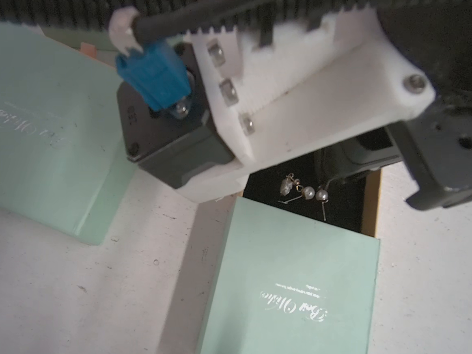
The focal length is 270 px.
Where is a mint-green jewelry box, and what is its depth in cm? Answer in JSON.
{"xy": [286, 325], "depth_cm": 14.8}
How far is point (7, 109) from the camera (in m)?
0.136
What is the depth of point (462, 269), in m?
0.204
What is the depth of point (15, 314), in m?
0.161
